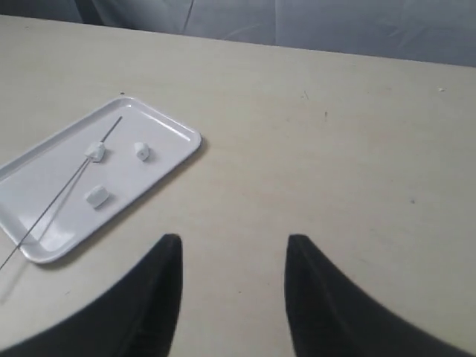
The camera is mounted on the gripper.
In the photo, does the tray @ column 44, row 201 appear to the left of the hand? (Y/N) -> Y
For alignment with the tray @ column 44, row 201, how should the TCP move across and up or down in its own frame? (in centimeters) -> left: 24.3 and down: 14.1
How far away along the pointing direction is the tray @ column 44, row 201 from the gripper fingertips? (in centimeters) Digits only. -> 33.0
